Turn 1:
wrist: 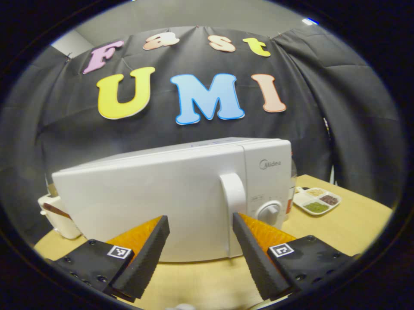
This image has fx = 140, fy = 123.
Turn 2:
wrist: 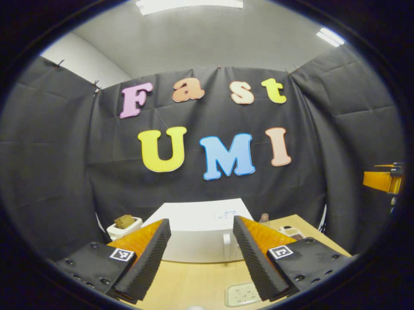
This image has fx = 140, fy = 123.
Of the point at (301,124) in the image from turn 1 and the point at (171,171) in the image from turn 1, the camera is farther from the point at (301,124) in the image from turn 1.
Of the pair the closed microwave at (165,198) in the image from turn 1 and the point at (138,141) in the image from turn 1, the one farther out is the point at (138,141) in the image from turn 1.
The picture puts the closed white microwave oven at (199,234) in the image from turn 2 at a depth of 41 centimeters.
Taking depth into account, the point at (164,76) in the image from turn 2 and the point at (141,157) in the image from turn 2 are 82 centimeters apart.
